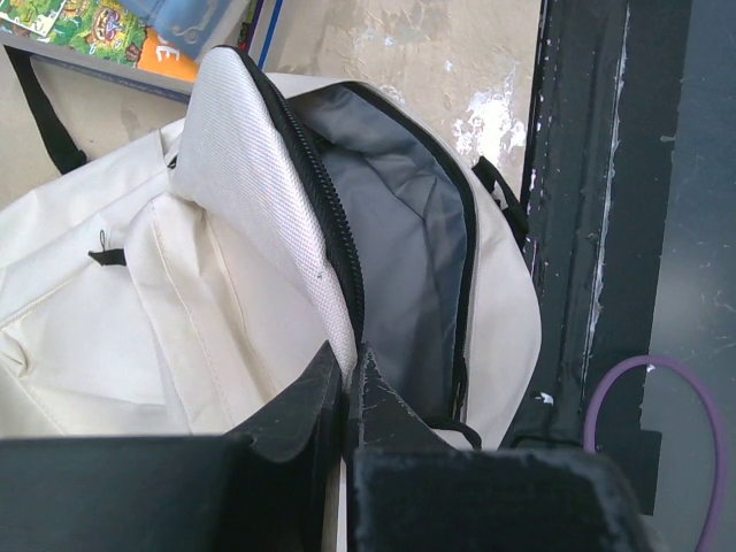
**Question:** Check whether point x=395, y=413 lies at a greater depth than point x=423, y=470. Return JSON.
**Answer:** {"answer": true}

**Question:** Find the difference in distance from the camera, point x=702, y=75 versus point x=133, y=60. Measure in cm. Return JSON.
**Answer:** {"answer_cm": 5.1}

